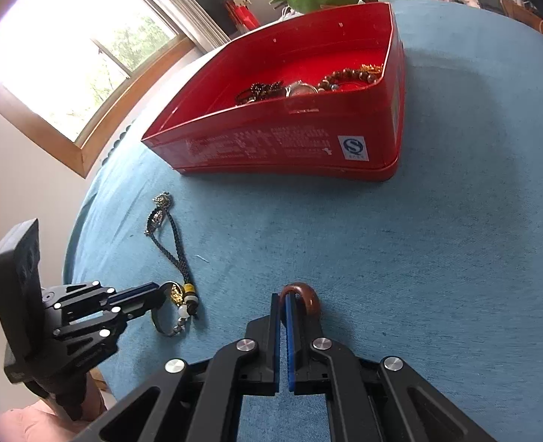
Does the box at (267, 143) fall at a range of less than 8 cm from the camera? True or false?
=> False
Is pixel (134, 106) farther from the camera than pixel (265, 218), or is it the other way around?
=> Probably pixel (134, 106).
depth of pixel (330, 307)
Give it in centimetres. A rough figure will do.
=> Maybe 12 cm.
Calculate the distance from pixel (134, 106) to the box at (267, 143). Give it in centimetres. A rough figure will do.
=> Around 168 cm, point to point.
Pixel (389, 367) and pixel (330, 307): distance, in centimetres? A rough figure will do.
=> Approximately 6 cm.
